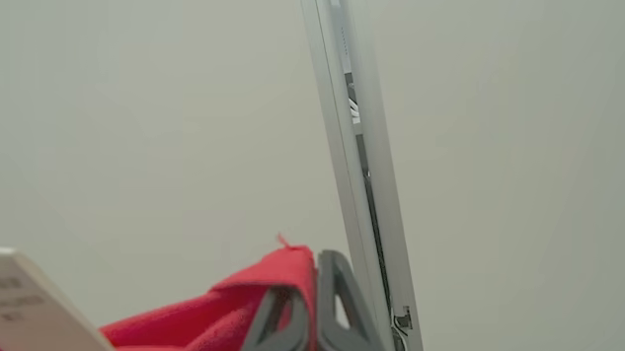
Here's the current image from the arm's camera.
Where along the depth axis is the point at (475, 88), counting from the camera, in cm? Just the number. 60.7
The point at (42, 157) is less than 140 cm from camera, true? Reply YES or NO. YES
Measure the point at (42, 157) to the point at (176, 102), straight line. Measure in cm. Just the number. 24.2
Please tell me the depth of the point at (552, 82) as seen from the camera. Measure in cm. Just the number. 58.5
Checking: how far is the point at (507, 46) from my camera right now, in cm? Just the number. 59.3
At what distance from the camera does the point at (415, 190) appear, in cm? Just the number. 63.4
